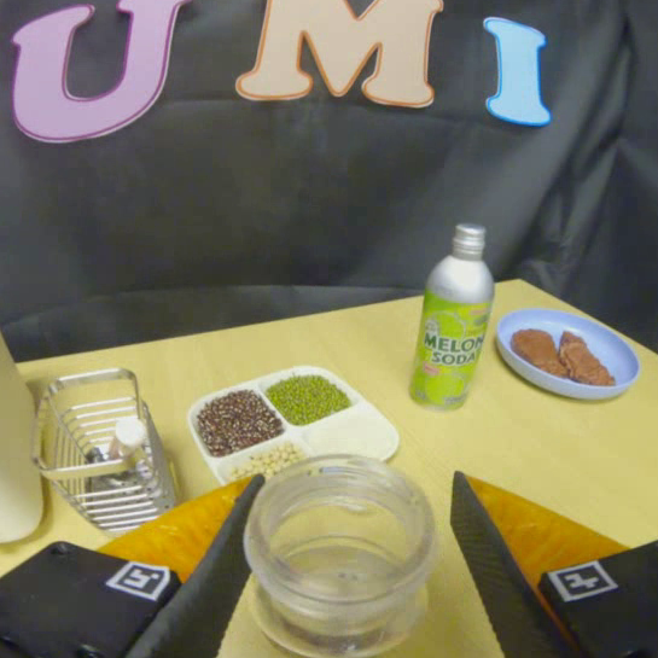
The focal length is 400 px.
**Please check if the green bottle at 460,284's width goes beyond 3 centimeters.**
Yes

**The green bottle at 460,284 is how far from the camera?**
About 30 centimeters from the camera.

